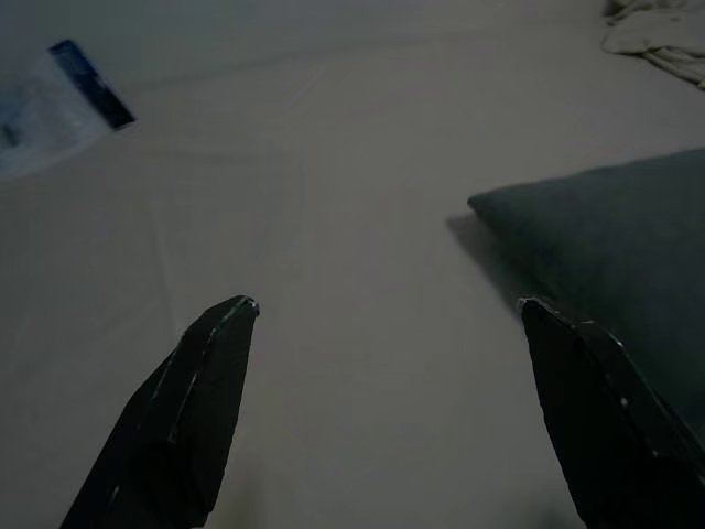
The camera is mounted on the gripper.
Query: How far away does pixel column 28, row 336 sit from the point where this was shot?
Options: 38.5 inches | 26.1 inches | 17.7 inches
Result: 17.7 inches
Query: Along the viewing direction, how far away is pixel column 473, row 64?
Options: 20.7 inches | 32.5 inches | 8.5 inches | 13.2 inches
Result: 32.5 inches
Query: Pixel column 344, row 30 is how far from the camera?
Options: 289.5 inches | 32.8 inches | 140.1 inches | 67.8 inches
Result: 32.8 inches
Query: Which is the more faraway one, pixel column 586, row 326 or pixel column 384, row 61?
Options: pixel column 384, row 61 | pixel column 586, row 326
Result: pixel column 384, row 61
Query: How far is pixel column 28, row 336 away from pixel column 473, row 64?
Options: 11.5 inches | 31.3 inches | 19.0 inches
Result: 31.3 inches
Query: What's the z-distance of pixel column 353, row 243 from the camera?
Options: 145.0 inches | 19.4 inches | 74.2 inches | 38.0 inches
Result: 19.4 inches
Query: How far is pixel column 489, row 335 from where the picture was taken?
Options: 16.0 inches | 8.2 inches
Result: 16.0 inches
